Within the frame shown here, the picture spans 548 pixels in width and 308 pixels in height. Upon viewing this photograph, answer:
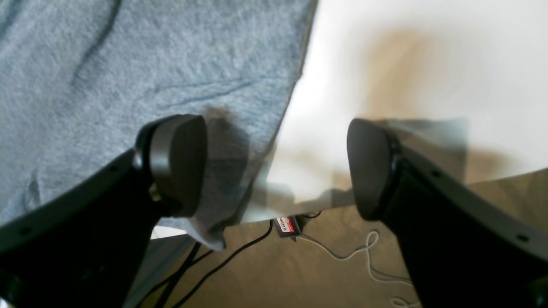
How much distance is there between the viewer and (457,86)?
0.098 metres

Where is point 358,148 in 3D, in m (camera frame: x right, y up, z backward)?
(0.032, 0.002, -0.090)

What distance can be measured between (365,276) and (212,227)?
3.355ft

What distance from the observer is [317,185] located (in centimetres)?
13.2

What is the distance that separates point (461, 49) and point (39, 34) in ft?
0.776

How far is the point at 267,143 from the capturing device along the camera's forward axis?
0.426ft

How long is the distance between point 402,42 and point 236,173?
0.342 ft

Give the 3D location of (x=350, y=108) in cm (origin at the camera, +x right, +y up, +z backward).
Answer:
(3.7, 2.2, -11.3)

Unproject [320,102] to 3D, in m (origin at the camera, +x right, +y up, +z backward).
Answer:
(0.023, 0.026, -0.117)

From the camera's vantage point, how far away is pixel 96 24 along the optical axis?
0.133 metres

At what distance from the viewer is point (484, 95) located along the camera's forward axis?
0.317 ft

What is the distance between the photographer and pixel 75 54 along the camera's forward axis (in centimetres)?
14.3

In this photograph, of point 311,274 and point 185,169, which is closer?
point 185,169

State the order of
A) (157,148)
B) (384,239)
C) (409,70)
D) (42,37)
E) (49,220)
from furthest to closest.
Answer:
1. (384,239)
2. (42,37)
3. (409,70)
4. (157,148)
5. (49,220)

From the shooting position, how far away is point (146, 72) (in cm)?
13.4

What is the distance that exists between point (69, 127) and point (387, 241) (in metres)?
0.975

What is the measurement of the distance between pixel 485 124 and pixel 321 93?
0.235 ft

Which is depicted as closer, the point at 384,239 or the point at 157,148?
the point at 157,148

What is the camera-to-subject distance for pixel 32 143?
0.560ft

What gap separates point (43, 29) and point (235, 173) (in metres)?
0.153

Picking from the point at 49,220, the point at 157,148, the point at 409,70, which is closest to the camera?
the point at 49,220

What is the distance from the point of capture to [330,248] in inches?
37.53

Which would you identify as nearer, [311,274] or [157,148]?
[157,148]
